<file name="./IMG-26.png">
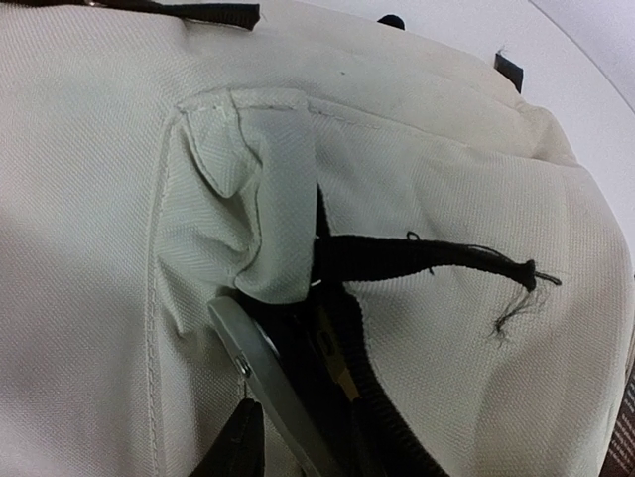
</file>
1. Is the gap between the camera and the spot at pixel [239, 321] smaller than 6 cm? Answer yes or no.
no
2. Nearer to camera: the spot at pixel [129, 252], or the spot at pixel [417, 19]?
spot at pixel [129, 252]
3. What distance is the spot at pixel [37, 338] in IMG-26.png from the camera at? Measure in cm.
8.2
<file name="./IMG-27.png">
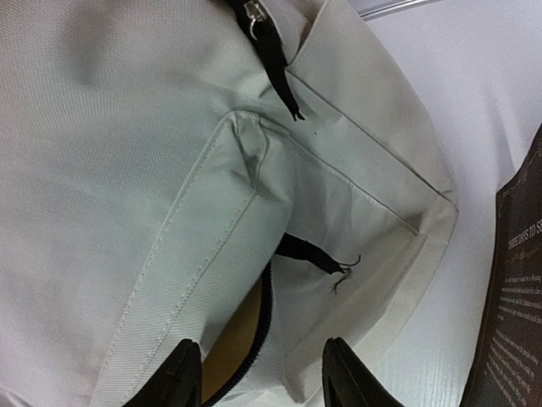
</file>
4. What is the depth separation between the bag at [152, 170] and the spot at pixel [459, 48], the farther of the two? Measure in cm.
11.1
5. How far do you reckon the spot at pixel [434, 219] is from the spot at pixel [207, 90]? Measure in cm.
19.8
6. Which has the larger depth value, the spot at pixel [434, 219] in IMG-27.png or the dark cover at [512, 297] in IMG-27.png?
spot at pixel [434, 219] in IMG-27.png
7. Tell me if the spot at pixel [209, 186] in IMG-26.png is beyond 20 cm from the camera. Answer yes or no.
no
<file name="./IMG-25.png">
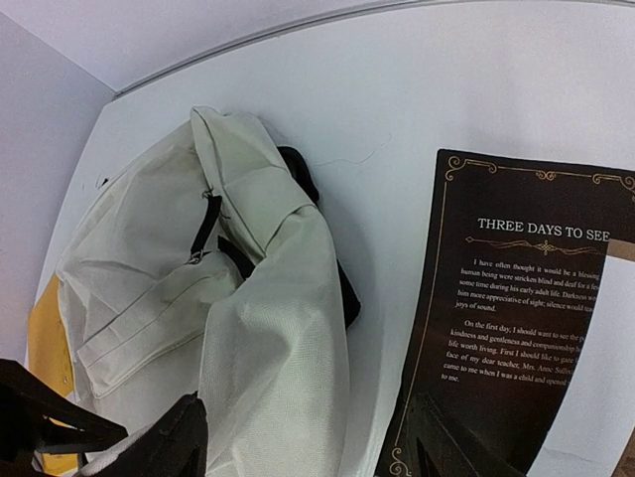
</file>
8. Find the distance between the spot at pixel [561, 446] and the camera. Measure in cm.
12.2
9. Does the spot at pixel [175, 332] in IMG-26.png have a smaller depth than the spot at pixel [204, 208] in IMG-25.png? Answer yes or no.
yes
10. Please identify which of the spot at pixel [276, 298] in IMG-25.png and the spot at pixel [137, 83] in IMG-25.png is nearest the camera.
spot at pixel [276, 298] in IMG-25.png
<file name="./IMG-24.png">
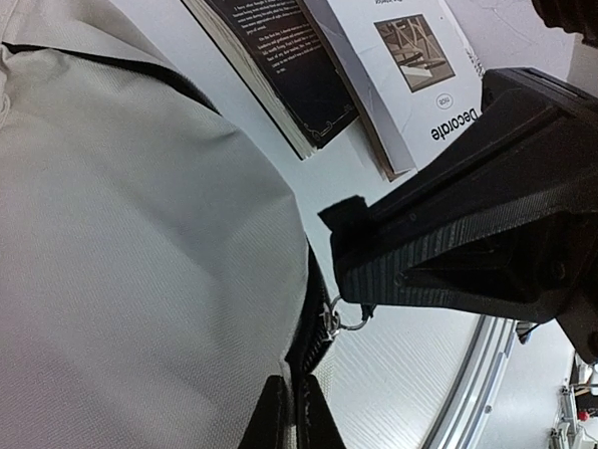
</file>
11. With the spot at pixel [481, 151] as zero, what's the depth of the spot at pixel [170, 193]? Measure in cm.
8.0
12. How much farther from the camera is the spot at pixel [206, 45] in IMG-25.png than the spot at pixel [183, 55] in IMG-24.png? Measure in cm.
24.8
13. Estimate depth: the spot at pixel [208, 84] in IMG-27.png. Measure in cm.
12.5
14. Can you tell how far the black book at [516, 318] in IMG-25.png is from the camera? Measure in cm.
16.4
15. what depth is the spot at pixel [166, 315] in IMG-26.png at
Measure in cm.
10.2
